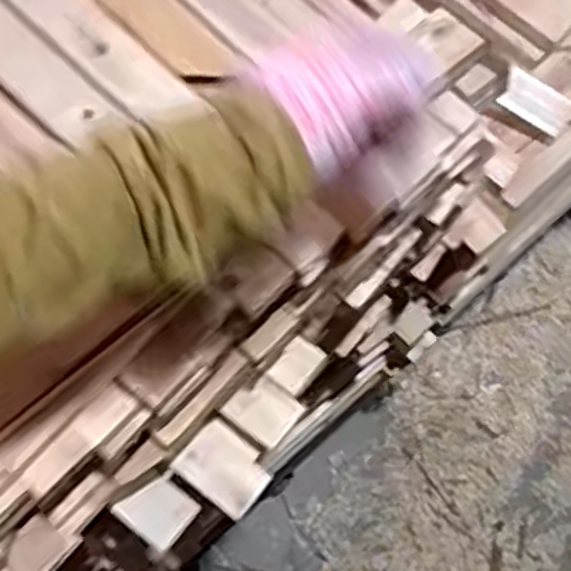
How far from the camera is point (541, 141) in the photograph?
35.33 inches

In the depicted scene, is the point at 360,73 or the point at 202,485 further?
the point at 202,485

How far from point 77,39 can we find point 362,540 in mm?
862

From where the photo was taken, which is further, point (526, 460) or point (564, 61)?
point (526, 460)

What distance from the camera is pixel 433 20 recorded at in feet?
1.886

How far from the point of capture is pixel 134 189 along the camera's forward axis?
37.2cm

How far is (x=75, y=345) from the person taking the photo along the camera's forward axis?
0.521 meters

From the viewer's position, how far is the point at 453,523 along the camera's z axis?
1236mm

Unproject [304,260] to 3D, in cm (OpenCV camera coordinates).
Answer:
(1.3, -1.6, 56.3)

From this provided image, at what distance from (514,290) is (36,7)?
3.059 feet

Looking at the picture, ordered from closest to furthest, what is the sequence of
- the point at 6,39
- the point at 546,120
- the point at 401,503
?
the point at 6,39, the point at 546,120, the point at 401,503

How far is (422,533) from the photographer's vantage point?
1236 millimetres

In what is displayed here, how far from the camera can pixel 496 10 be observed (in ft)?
1.829

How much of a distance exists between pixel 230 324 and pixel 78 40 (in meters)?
0.227

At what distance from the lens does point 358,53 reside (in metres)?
0.415

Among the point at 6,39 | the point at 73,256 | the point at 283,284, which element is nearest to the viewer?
the point at 73,256

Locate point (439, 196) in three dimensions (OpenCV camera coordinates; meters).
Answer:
(0.128, -0.073, 0.706)

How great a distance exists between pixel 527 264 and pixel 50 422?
3.273 ft

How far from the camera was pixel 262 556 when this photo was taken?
4.068 feet

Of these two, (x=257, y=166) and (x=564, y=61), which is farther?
(x=564, y=61)

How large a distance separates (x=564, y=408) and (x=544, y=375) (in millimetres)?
58

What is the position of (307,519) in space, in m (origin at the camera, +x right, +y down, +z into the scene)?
(0.034, 0.342, 1.261)

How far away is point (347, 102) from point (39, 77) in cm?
30.0
